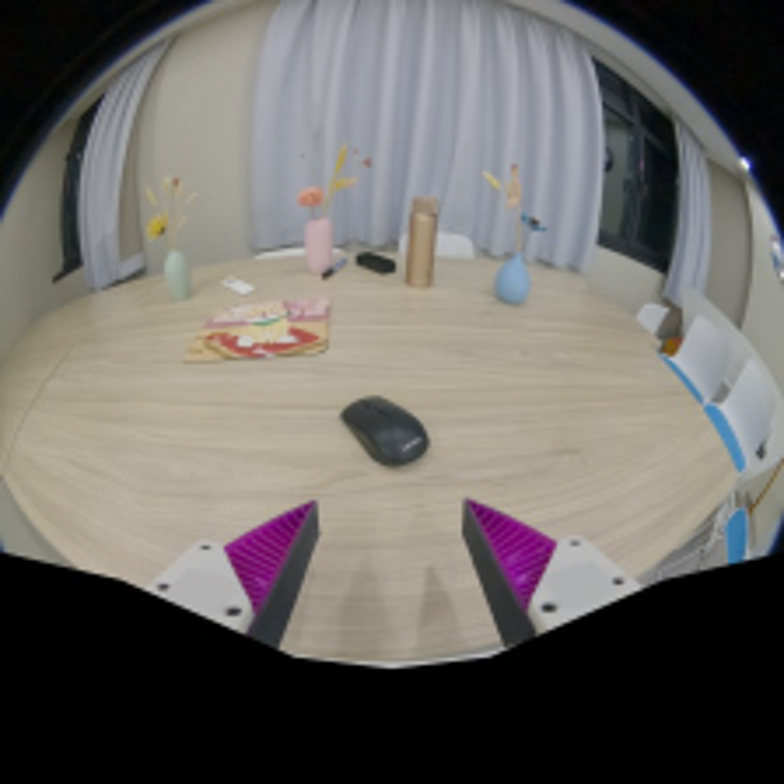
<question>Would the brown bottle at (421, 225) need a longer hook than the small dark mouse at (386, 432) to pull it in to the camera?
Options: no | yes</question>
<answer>yes</answer>
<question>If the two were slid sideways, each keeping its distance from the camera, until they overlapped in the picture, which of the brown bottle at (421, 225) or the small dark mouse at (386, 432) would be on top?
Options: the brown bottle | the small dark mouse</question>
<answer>the small dark mouse</answer>
